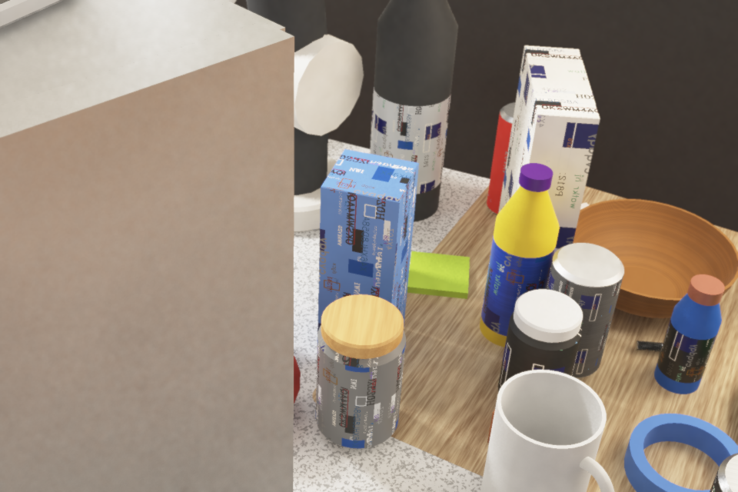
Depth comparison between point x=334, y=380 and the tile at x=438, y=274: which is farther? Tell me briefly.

The more distant is the tile at x=438, y=274.

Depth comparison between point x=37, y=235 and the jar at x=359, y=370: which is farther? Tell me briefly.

The more distant is the jar at x=359, y=370.

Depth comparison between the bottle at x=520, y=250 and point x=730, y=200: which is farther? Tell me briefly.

The more distant is point x=730, y=200.

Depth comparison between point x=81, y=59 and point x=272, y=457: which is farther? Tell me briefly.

The more distant is point x=272, y=457.

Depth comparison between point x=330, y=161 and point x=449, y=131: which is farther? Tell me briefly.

The more distant is point x=449, y=131.

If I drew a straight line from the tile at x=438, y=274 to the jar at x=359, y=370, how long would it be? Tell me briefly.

About 282 mm, straight-line.

